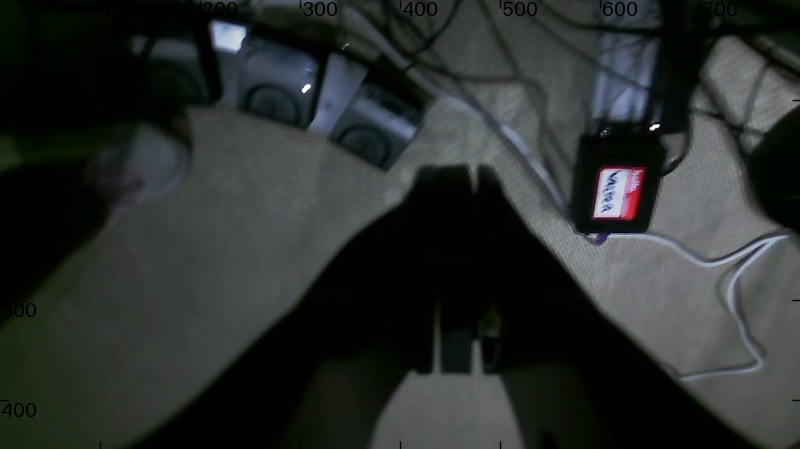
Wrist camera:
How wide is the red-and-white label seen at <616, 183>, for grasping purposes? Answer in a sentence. It's about 6 centimetres across.
